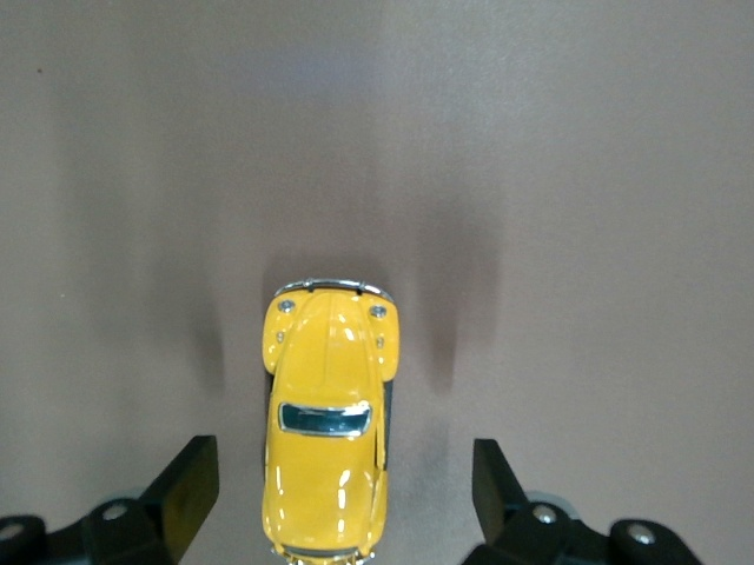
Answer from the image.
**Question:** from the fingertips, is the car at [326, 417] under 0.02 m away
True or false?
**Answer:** false

